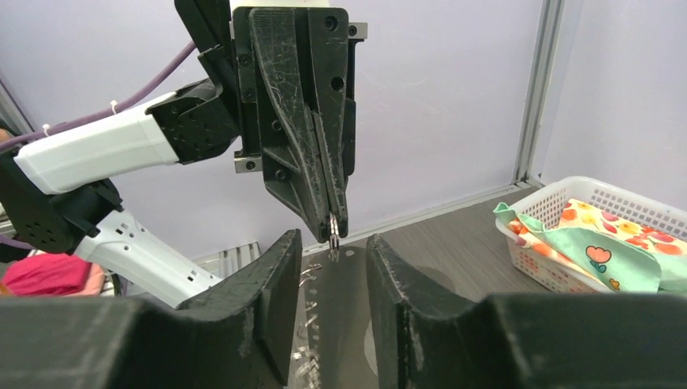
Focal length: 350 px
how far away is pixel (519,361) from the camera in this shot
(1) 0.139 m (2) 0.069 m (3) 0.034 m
3
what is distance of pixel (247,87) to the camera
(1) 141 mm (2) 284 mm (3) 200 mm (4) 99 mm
3
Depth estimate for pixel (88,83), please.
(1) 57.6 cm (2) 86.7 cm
1
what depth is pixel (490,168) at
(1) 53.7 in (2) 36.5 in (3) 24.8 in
2
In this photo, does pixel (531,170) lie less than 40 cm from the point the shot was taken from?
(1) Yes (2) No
2
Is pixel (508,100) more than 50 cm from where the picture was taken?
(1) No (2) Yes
2
